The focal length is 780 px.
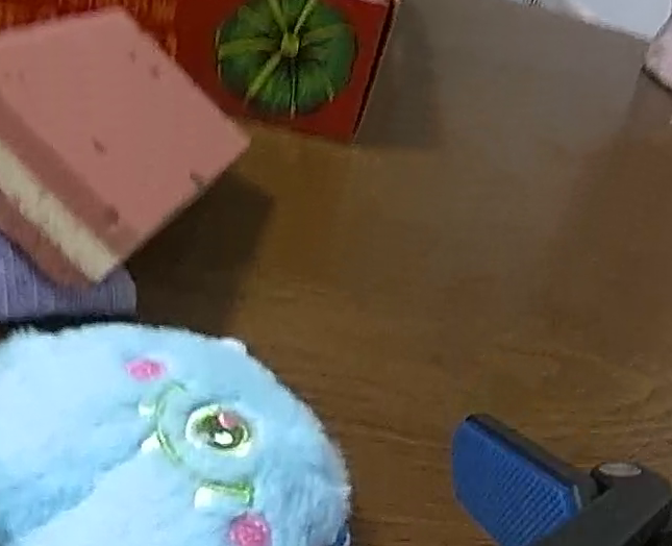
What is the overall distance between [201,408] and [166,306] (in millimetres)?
82

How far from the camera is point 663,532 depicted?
0.085 m

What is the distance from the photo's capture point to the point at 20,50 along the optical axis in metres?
0.196

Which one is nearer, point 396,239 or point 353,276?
point 353,276

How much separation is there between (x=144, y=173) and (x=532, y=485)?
13.9 cm

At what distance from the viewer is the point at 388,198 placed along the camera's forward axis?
31.9cm

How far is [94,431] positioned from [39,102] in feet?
0.299

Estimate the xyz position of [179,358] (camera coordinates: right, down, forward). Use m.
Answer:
(-0.035, 0.019, 0.171)

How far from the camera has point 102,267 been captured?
0.193 meters

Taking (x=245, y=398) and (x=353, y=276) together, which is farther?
(x=353, y=276)

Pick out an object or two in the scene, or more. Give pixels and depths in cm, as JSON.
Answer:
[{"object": "light blue plush", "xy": [150, 487], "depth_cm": 14.7}]

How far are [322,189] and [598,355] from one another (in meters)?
0.126

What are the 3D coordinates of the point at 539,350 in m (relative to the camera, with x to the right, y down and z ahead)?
(0.072, 0.027, 0.268)

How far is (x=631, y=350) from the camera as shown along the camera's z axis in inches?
11.09

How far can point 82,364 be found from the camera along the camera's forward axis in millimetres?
164

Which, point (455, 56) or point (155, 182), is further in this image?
point (455, 56)

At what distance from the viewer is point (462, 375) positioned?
0.249 meters

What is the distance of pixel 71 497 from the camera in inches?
5.74
